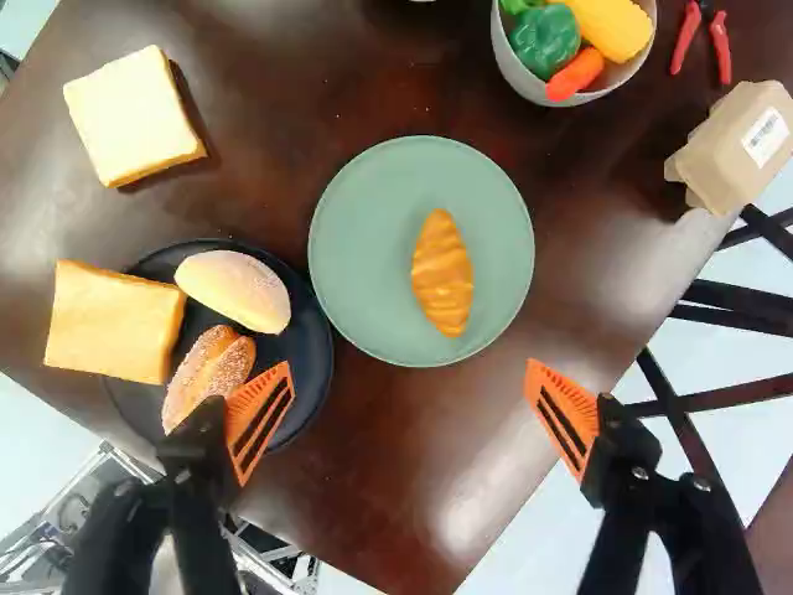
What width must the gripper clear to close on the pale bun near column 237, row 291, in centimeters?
6.3
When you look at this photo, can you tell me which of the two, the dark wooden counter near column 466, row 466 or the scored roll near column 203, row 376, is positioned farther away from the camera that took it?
dark wooden counter
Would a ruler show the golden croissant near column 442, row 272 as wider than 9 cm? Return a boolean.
false
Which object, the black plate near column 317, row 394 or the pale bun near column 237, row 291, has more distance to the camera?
black plate
